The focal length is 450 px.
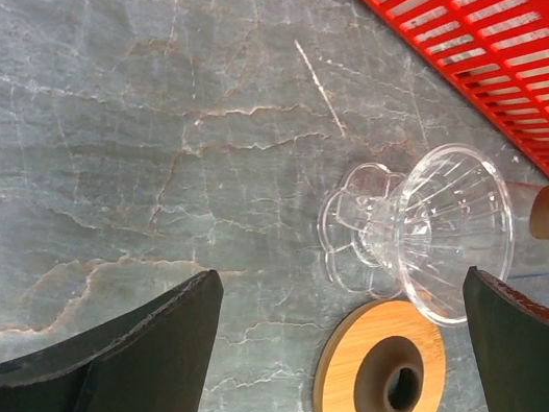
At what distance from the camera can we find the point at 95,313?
235 millimetres

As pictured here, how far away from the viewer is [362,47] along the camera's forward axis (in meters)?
0.319

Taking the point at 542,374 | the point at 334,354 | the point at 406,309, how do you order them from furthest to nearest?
the point at 406,309, the point at 334,354, the point at 542,374

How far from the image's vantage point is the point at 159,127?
25.3 cm

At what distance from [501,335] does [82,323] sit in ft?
0.648

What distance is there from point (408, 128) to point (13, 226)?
0.851ft

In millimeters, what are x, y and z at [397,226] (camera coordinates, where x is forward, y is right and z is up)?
(228, 64, -11)

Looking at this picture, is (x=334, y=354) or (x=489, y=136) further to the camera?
(x=489, y=136)

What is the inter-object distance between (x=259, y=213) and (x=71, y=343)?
0.189 meters

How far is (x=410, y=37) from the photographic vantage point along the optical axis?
12.50 inches

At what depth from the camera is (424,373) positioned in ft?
1.072

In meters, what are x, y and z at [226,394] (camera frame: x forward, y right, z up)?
(0.265, -0.027, -0.110)

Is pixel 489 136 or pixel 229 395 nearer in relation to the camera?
pixel 229 395

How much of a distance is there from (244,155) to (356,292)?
0.406ft

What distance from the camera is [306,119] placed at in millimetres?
296

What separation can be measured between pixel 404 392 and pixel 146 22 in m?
0.289

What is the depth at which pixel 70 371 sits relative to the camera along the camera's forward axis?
0.074 meters

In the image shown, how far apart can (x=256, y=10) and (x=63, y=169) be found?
143 mm

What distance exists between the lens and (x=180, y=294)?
4.73 inches

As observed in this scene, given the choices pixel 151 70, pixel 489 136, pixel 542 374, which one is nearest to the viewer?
pixel 542 374

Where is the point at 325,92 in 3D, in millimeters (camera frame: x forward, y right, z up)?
(304, 35, 76)

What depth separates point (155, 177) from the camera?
25.1 cm

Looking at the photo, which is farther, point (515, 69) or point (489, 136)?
point (489, 136)
